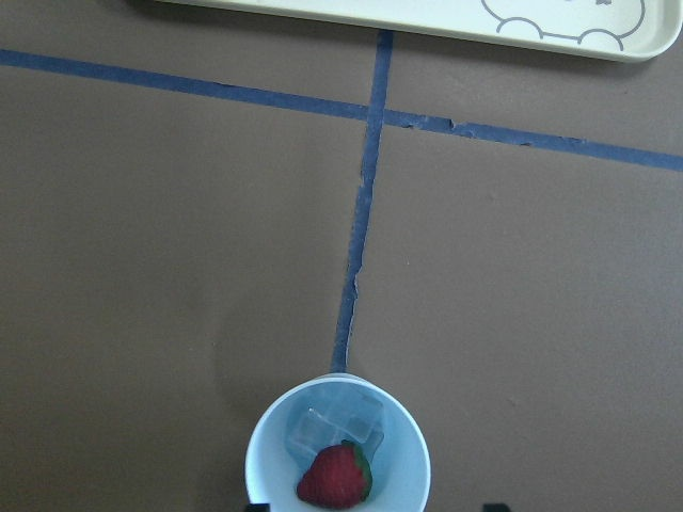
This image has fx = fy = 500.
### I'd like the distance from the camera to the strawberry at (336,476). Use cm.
25.8 cm from the camera.

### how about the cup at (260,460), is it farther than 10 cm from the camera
yes

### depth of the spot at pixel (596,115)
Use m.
Looks like 0.320 m.

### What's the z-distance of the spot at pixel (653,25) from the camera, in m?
That's 0.328 m.

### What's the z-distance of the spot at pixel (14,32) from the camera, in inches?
Approximately 12.1 in.

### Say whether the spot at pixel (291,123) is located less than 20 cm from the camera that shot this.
no

